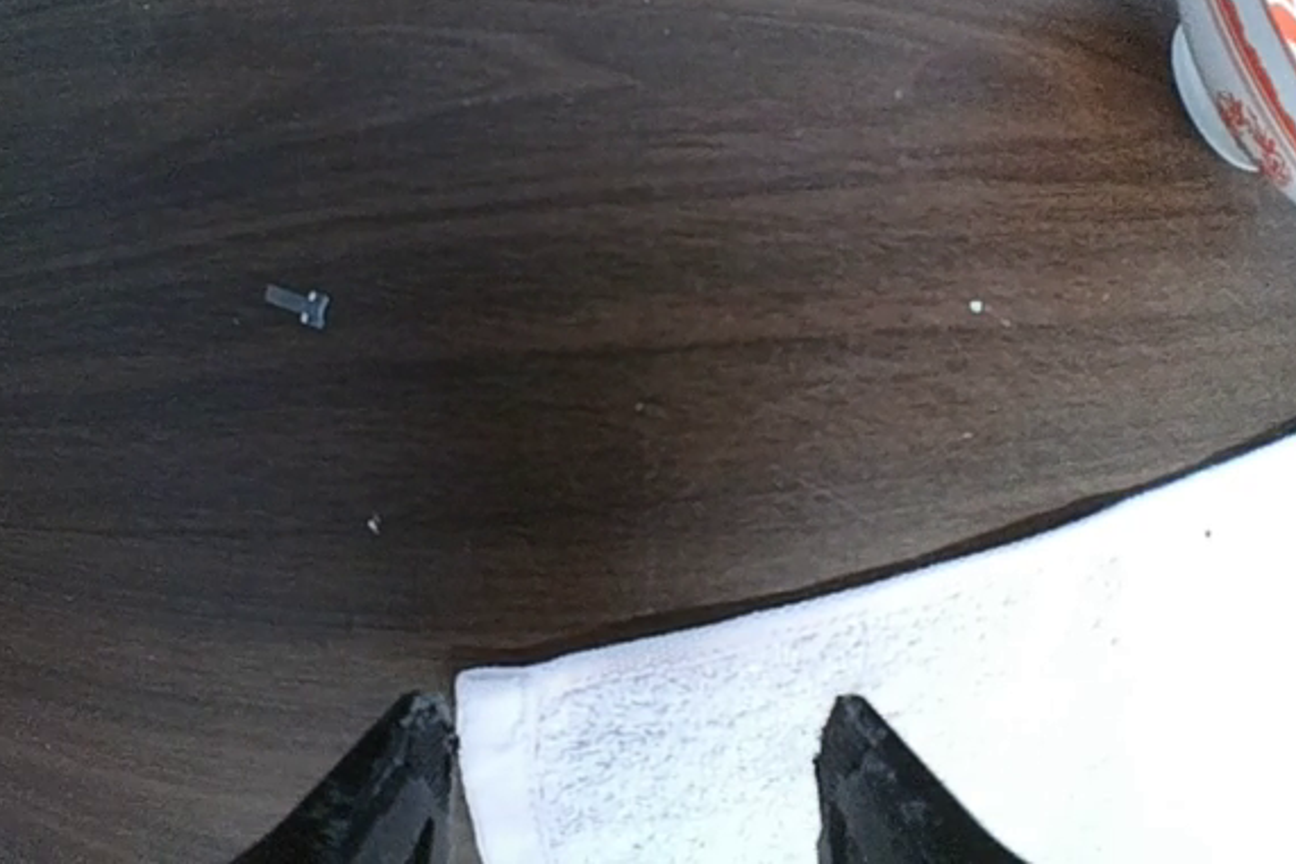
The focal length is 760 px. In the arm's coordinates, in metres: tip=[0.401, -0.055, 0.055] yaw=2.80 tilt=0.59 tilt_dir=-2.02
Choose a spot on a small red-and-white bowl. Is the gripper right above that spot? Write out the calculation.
Small red-and-white bowl: pixel (1247, 23)
Where the gripper would land: (614, 657)
Gap right in the picture ≈ 0.124 m
Gap up in the picture ≈ 0.118 m
Picture right, in the arm's axes = (cos(yaw), sin(yaw)) = (cos(2.80), sin(2.80)) = (-0.942, 0.335)
Picture up, in the arm's axes = (-sin(yaw), cos(yaw)) = (-0.335, -0.942)
Move = gap right · picture right + gap up · picture up = 0.124 · (-0.942, 0.335) + 0.118 · (-0.335, -0.942) = (-0.156, -0.070) m
Goal = tip + move = (0.401, -0.055) + (-0.156, -0.070) = (0.245, -0.125) m
Distance to move = √((-0.156)² + (-0.070)²) = 0.171 m
Lined up (within 0.02 m)? 0.171 ≥ 0.02, so no
